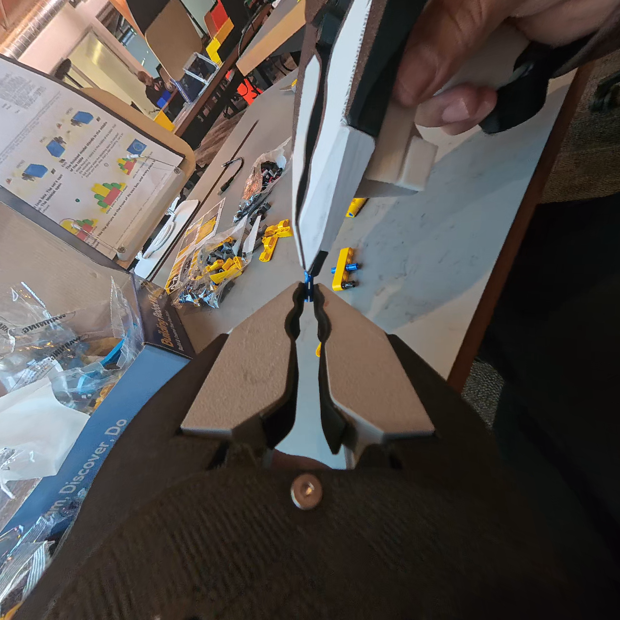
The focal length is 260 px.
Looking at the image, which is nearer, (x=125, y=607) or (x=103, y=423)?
(x=125, y=607)

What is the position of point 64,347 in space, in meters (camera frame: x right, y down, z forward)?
(-0.279, 0.042, 0.296)

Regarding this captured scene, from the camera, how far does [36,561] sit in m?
0.203

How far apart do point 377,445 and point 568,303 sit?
0.222 m

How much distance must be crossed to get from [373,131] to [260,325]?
0.274 feet

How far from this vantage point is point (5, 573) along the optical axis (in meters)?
0.221

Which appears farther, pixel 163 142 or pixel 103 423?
pixel 163 142

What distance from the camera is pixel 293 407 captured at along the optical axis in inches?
3.09

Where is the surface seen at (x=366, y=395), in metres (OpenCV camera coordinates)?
(0.016, 0.024, 0.073)

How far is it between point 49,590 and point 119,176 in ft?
2.077

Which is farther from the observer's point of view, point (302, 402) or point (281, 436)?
point (302, 402)

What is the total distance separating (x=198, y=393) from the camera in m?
0.073

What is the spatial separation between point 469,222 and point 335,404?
15.7 centimetres

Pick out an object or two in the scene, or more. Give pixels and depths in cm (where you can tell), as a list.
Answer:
- yellow short beam (344, 268): 20.4 cm
- grey table (436, 255): 16.9 cm
- small blue pin (307, 285)

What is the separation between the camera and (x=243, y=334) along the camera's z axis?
0.095 meters

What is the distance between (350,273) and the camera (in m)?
0.208

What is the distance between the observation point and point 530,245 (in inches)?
9.01

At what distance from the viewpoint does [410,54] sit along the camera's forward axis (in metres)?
0.093
